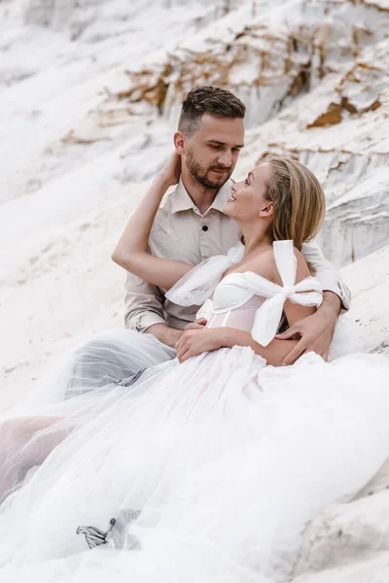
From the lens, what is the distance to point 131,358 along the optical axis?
3.46 metres

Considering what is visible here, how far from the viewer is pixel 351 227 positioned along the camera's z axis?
5.72 m

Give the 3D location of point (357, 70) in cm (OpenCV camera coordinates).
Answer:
(203, -276, 930)

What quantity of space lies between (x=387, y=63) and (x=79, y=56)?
31.4 feet

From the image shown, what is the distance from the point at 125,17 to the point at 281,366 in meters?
16.5

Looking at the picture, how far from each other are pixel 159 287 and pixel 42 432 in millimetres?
1232

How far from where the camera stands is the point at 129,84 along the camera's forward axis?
13.3 metres

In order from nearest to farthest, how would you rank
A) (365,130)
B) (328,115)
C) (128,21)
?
1. (365,130)
2. (328,115)
3. (128,21)

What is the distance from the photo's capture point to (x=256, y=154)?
31.5 ft

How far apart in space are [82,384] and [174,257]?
3.03ft

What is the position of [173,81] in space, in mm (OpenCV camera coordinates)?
(-331, -3335, 11812)

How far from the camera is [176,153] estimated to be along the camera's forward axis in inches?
157

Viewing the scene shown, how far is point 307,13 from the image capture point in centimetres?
1110

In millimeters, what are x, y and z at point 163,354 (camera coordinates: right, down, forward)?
(-146, 298, 3543)

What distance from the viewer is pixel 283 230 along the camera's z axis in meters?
3.37

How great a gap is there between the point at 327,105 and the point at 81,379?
7.16 m

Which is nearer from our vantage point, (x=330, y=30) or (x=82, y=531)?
(x=82, y=531)

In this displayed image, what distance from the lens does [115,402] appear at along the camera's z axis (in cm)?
296

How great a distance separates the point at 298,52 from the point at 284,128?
1452 mm

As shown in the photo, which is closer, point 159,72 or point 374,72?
point 374,72

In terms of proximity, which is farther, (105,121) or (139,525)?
(105,121)

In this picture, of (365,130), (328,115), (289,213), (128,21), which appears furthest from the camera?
(128,21)

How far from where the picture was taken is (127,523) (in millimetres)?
2285
